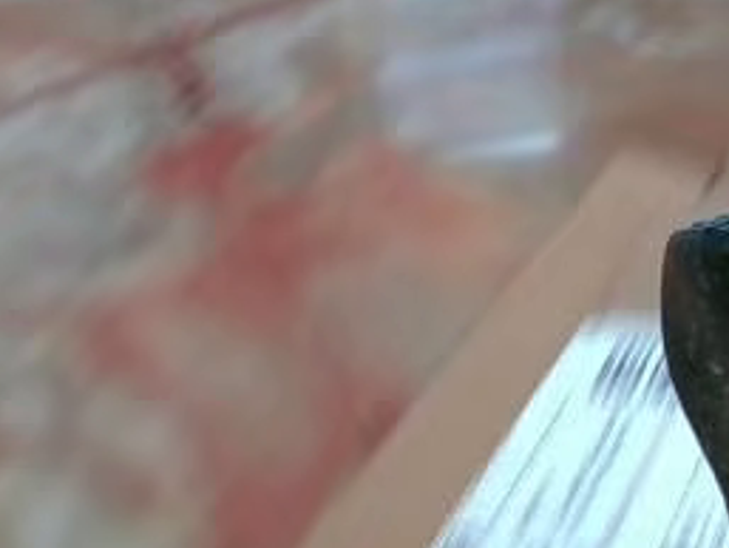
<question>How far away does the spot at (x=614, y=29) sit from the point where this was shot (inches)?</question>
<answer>19.1 inches</answer>
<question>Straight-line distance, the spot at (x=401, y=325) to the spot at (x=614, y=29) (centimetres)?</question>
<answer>23.4 centimetres</answer>
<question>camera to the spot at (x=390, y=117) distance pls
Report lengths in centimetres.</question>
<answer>42.8 centimetres</answer>
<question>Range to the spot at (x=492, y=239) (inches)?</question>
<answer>13.3 inches</answer>
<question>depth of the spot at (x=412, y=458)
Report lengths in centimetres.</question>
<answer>25.6 centimetres</answer>
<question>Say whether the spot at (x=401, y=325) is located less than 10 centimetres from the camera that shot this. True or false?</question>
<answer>false</answer>
